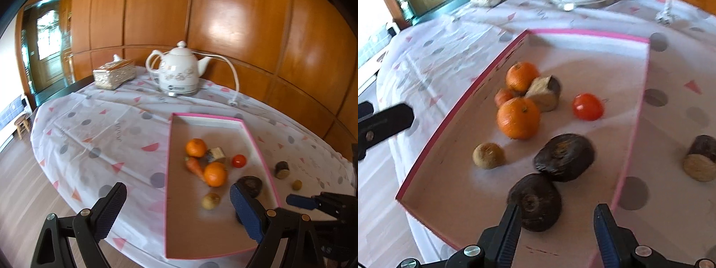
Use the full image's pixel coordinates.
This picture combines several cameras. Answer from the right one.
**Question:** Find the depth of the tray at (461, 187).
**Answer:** Looks like 7.9 in.

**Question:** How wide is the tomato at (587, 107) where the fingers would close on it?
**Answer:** 1.2 in, roughly.

